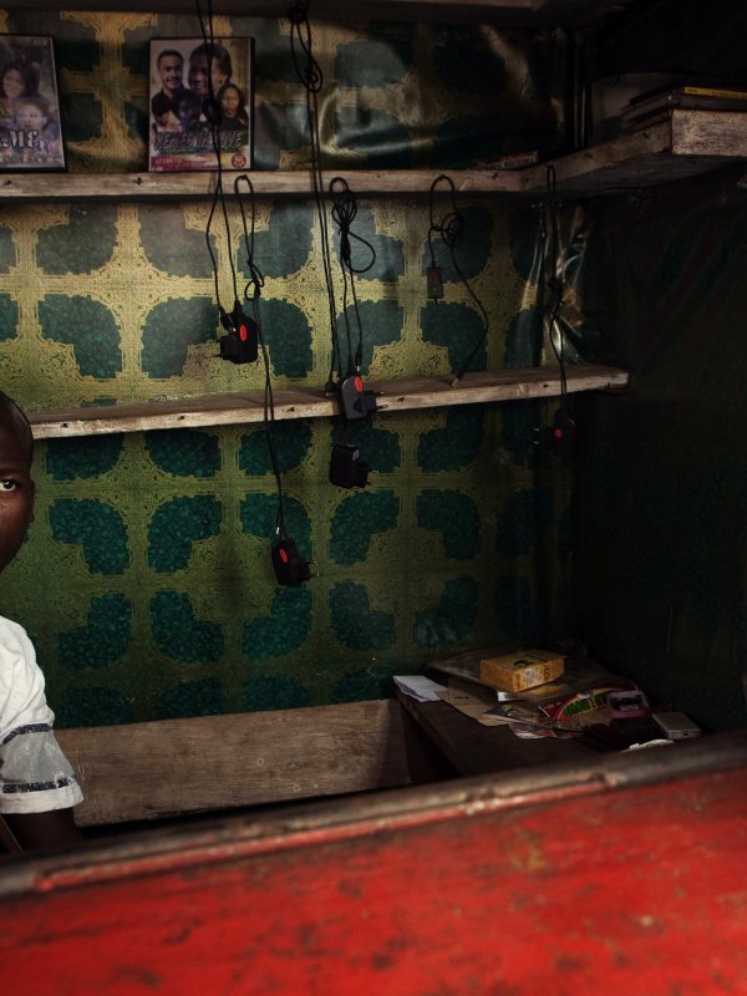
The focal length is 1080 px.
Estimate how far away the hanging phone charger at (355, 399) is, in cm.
302.5
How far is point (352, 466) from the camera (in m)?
3.162
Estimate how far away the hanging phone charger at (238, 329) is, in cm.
304.7
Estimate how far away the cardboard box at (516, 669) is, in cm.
338.5
